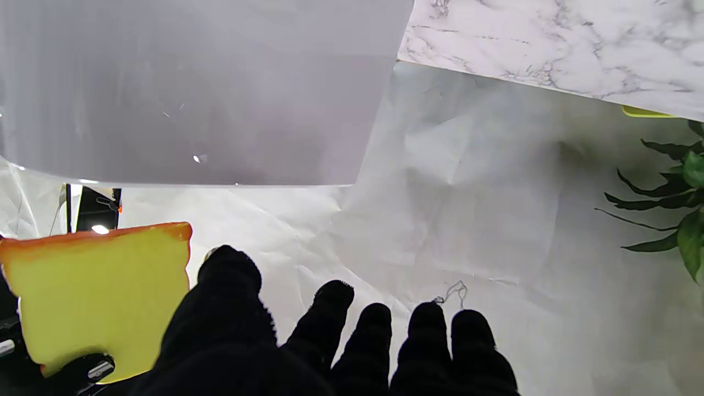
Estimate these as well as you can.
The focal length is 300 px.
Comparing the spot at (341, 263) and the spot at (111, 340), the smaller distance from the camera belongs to the spot at (111, 340).
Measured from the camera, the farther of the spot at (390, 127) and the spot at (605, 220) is the spot at (390, 127).
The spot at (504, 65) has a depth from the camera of 0.365 m.
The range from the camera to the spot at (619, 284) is 0.588 m.
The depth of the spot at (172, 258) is 0.237 m.
